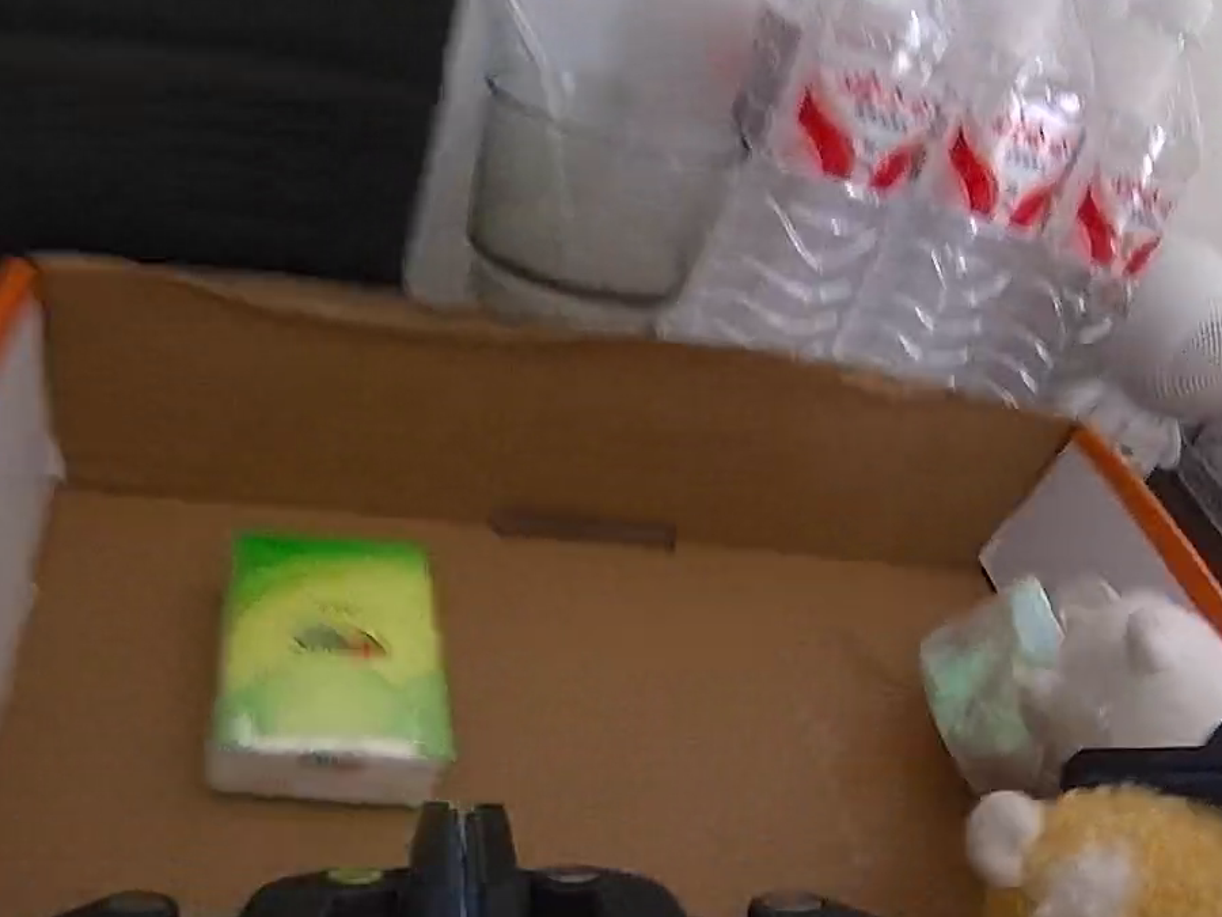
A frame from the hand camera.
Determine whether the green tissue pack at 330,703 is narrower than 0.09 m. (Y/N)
Y.
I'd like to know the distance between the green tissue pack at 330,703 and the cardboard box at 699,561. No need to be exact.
Approx. 0.14 m.
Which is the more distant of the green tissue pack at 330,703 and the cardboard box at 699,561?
The cardboard box.
